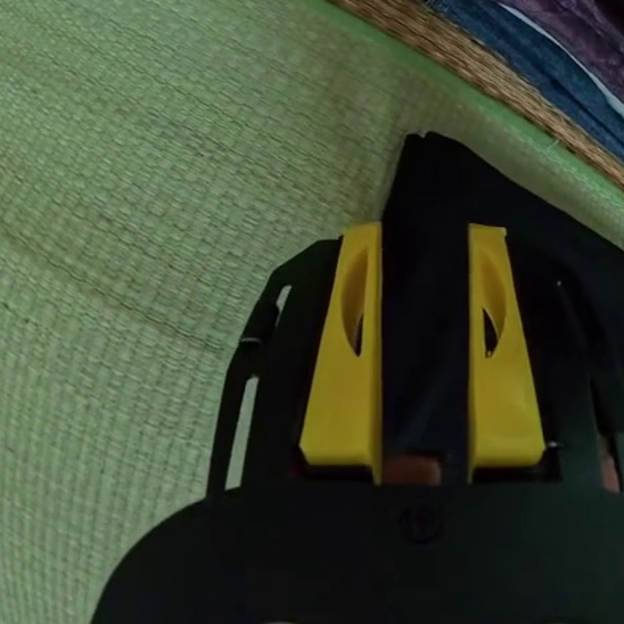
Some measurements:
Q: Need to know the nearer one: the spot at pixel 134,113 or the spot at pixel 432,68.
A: Looks like the spot at pixel 134,113.
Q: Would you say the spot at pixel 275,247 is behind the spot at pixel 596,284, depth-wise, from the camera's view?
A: No.
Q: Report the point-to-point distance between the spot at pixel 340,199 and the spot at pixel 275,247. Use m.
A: Looks like 0.046m.
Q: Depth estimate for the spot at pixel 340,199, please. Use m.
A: Close to 0.205m.
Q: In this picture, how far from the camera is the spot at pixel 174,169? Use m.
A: 0.190m.
